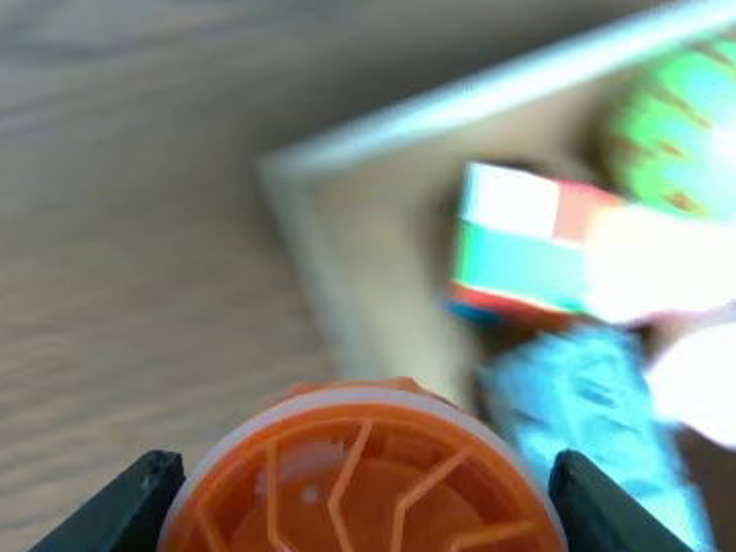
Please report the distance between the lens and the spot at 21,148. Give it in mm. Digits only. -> 312
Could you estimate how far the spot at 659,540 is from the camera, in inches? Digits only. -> 2.7
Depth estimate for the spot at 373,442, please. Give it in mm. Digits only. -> 82
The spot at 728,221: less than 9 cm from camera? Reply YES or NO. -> NO
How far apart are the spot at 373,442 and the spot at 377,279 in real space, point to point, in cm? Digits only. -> 21.7
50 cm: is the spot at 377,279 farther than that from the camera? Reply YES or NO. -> NO
